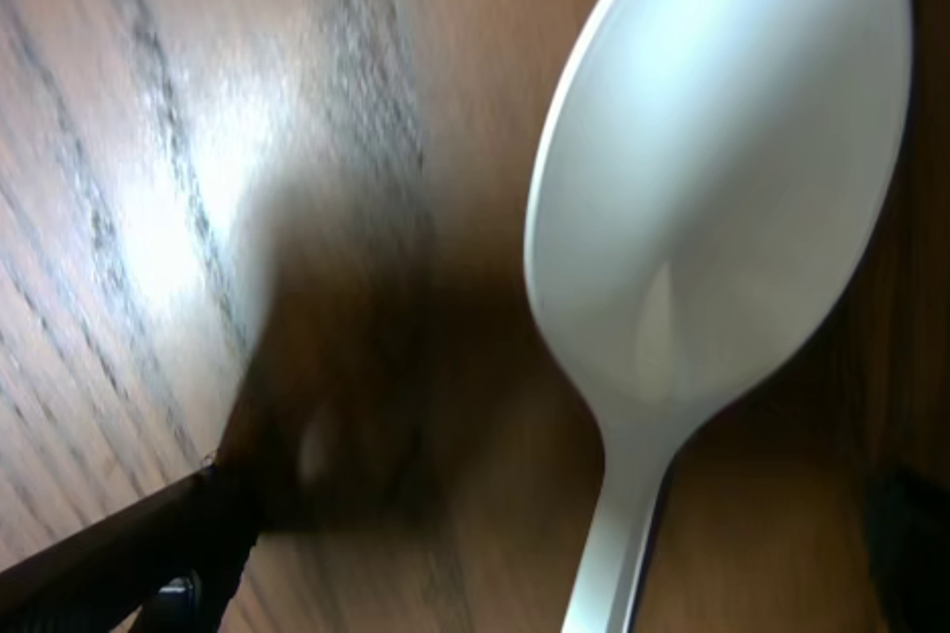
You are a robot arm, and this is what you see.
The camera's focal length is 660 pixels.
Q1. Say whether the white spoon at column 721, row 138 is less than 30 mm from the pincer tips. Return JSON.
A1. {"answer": false}

